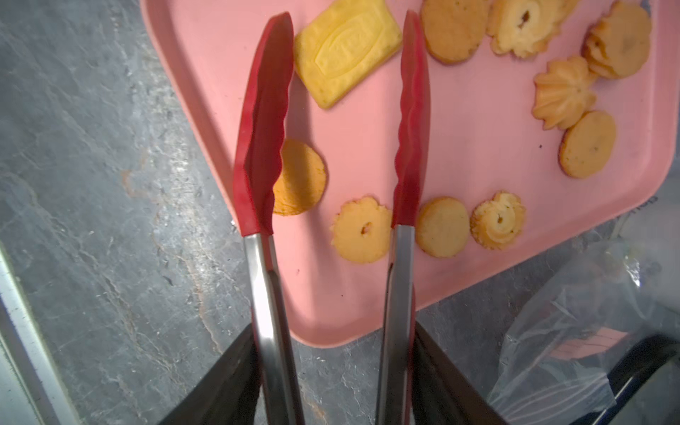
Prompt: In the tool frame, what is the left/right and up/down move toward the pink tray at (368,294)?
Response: right: 2.3 centimetres, down: 3.9 centimetres

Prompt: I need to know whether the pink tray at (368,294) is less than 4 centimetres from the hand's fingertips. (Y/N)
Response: N

